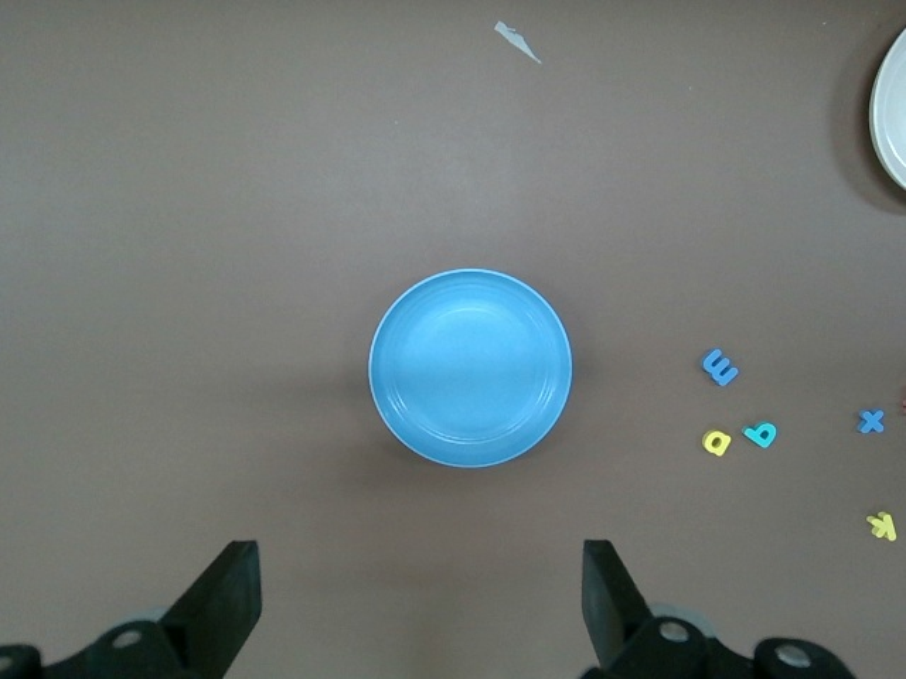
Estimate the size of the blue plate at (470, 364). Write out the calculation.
Physical size ≈ 19.6 cm
Opposite edges: (370, 368), (571, 368)
Apparent size = 571 - 370 = 201 px
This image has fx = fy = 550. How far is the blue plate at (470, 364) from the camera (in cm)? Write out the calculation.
Depth = focal length · physical size / apparent size = 550 · 19.6 / 201 = 53.6 cm
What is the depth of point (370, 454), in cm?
57.0
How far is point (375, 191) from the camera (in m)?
0.531
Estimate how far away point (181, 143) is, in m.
0.518
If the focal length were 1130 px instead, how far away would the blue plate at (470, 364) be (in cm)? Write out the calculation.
Depth = focal length · physical size / apparent size = 1130 · 19.6 / 201 = 110.2 cm
